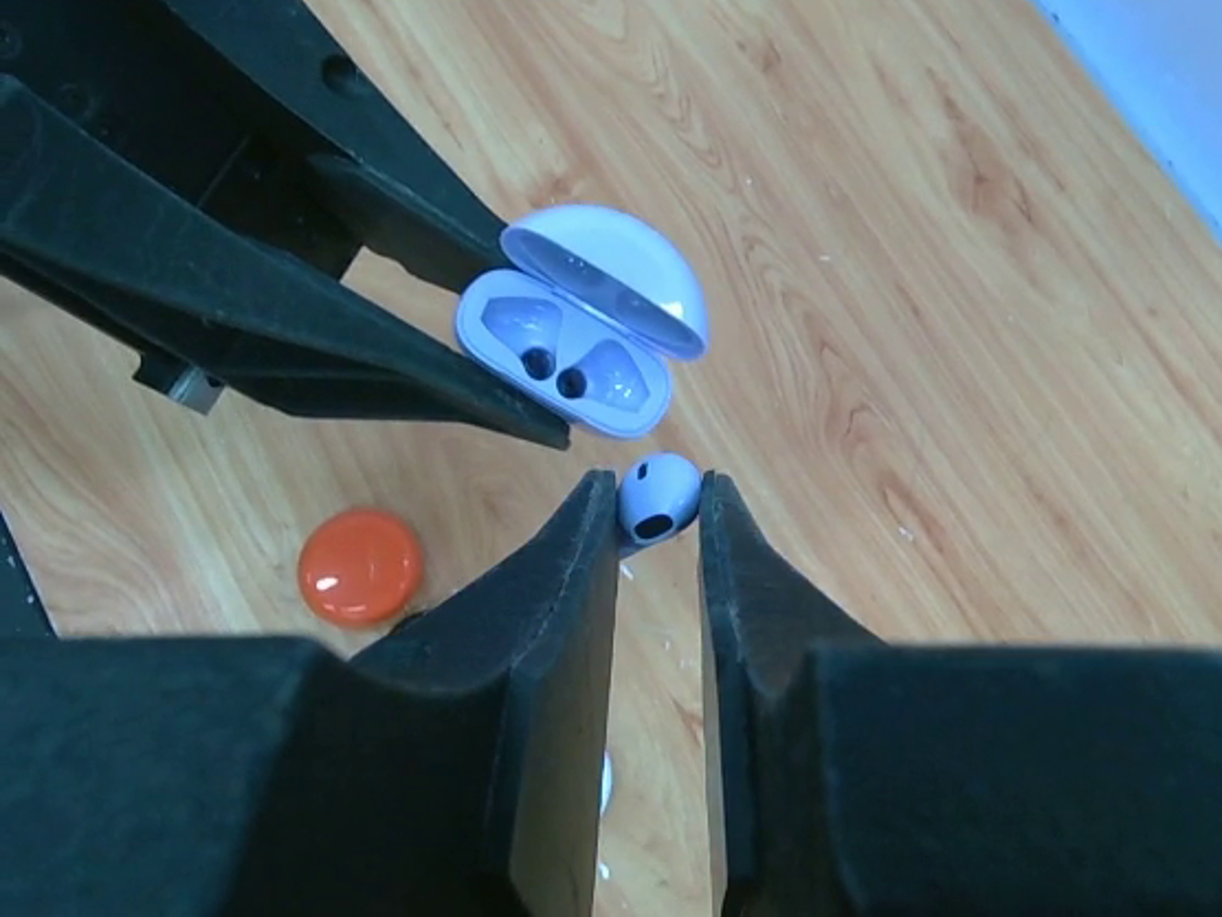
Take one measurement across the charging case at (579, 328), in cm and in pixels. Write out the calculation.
Physical size ≈ 4.2 cm
Edge pixels: (536, 397), (646, 224)
Apparent size = √((646 - 536)² + (397 - 224)²) = 205 px
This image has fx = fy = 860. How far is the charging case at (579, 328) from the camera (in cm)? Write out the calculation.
Distance = focal length × physical size / apparent size = 860 × 4.2 / 205 = 17.6 cm
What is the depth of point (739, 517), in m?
0.121
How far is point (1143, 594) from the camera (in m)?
0.483
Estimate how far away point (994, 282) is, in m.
0.537
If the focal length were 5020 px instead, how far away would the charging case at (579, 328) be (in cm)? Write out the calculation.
Distance = focal length × physical size / apparent size = 5020 × 4.2 / 205 = 102.8 cm
